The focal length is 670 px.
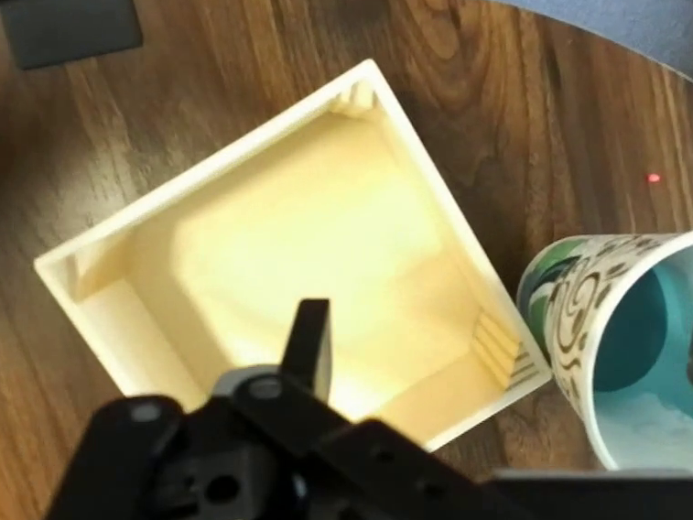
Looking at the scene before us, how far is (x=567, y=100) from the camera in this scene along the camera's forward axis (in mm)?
296

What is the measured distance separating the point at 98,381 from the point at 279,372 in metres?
0.20

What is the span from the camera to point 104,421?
0.11m

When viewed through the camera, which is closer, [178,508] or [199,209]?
[178,508]

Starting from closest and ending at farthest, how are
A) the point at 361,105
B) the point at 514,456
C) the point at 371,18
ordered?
the point at 361,105, the point at 371,18, the point at 514,456

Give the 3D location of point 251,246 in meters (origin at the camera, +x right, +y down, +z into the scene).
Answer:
(-0.041, -0.006, 0.292)

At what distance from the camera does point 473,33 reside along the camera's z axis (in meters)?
0.29

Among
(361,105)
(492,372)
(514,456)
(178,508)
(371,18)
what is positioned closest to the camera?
(178,508)

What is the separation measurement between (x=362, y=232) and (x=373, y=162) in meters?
0.03

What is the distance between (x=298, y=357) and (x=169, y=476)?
0.04 meters

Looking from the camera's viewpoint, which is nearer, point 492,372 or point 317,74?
point 492,372

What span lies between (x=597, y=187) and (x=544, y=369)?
0.335 feet

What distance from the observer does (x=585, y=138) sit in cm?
29.9

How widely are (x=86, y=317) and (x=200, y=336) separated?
68 mm

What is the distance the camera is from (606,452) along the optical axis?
194mm

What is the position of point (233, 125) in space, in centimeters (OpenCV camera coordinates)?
(-4.8, -5.7, 28.9)

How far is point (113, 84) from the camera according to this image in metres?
0.28

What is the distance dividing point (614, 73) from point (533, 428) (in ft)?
0.55

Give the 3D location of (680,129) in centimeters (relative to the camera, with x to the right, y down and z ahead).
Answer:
(15.4, -6.0, 30.2)

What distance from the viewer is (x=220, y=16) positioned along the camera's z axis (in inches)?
11.11

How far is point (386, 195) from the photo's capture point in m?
0.29

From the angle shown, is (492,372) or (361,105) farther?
(492,372)

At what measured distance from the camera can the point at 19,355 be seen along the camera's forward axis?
29.7 centimetres
